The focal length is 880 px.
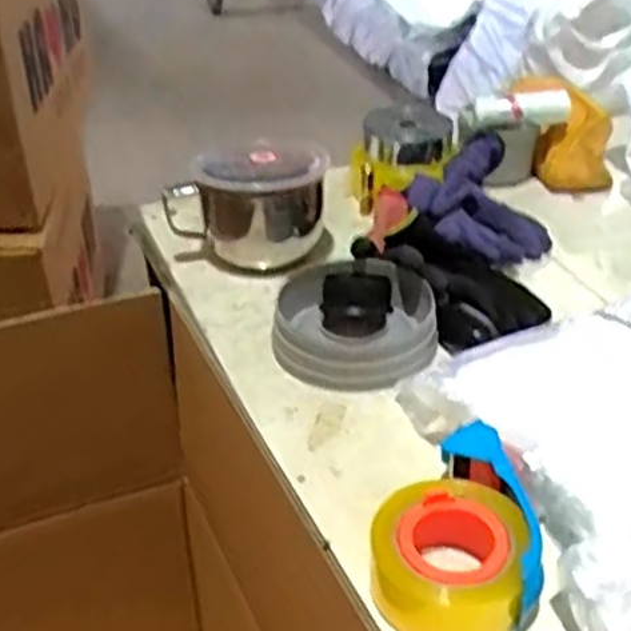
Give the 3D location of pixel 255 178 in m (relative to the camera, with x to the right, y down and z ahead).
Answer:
(-0.062, -0.140, 0.902)

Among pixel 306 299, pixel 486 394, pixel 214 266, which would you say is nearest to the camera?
pixel 486 394

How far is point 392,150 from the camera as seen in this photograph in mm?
1039

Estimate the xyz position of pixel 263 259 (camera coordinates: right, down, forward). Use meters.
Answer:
(-0.055, -0.059, 0.928)

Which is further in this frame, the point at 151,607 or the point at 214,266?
the point at 151,607

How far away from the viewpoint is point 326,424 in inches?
29.39

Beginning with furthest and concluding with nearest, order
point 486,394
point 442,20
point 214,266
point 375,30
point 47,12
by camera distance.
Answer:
point 375,30, point 442,20, point 47,12, point 214,266, point 486,394

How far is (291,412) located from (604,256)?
0.429 metres

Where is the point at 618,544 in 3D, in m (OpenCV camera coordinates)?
(0.195, 0.148, 0.563)

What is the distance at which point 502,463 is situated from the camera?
62.9 centimetres

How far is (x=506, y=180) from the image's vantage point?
3.582 ft

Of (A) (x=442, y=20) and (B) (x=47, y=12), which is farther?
(A) (x=442, y=20)

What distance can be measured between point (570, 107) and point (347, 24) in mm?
1875

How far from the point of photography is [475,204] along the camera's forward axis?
0.942 m

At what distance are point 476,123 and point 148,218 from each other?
0.393m

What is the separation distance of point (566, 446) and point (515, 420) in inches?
1.65

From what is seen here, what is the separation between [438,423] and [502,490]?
8.9 cm

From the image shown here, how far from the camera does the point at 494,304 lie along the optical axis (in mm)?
815

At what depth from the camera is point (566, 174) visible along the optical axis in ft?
3.496

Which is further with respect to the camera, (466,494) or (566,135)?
(566,135)

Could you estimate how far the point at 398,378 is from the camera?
2.562 ft

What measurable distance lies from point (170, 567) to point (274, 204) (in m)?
0.443

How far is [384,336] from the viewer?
0.808 metres
